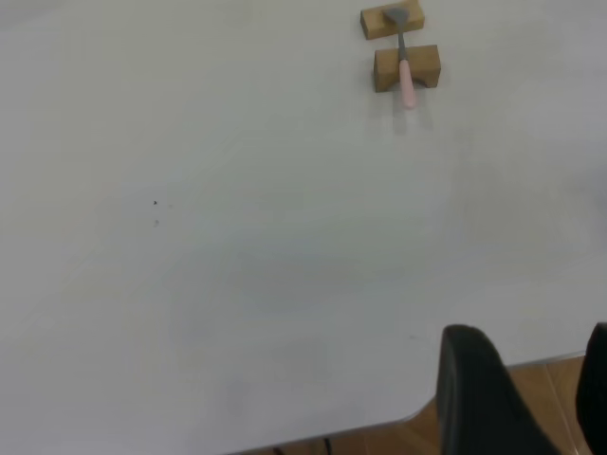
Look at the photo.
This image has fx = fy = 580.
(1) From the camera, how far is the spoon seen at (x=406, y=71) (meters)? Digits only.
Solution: 0.551
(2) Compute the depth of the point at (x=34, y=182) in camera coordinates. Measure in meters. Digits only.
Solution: 0.565
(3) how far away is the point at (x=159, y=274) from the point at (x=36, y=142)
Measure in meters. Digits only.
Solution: 0.204
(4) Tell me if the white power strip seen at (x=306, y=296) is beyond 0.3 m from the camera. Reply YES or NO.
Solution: not in frame
